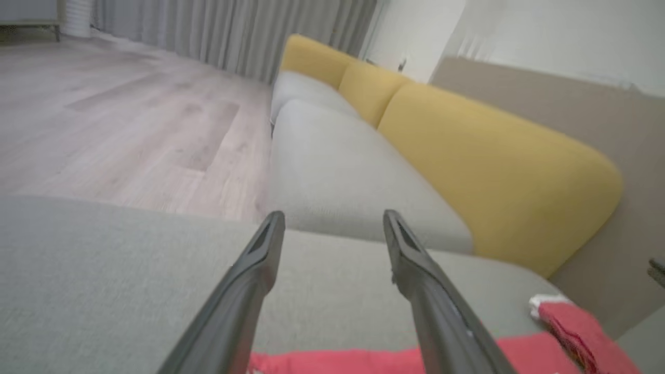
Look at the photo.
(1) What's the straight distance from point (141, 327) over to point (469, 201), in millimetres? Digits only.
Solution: 886
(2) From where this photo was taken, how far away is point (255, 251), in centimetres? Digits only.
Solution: 8.4
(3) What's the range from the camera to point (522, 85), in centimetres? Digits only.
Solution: 107.4
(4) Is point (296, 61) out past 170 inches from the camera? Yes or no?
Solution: no
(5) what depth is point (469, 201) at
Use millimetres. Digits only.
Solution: 835
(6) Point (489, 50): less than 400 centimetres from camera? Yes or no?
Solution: yes
